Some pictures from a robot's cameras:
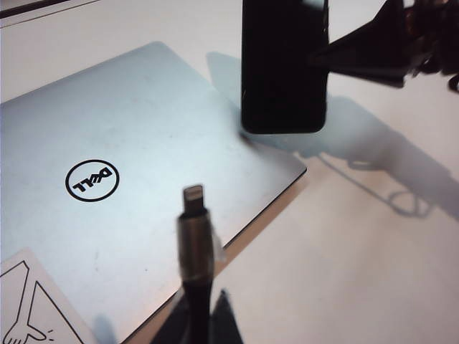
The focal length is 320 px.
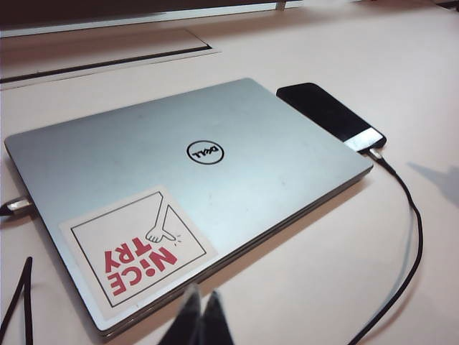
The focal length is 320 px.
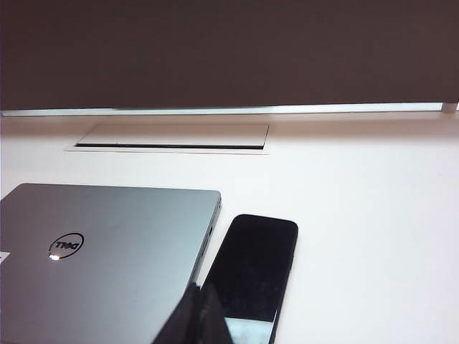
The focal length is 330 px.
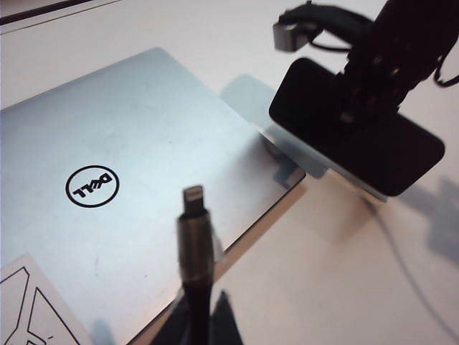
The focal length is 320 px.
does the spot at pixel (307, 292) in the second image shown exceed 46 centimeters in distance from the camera no
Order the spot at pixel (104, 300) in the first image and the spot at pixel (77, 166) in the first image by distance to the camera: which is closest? spot at pixel (104, 300) in the first image
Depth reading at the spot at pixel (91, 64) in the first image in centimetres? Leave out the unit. 36.2
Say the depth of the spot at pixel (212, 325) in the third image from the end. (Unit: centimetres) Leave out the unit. 8.1
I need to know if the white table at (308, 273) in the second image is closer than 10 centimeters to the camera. no
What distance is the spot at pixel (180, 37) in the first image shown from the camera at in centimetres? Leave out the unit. 42.0
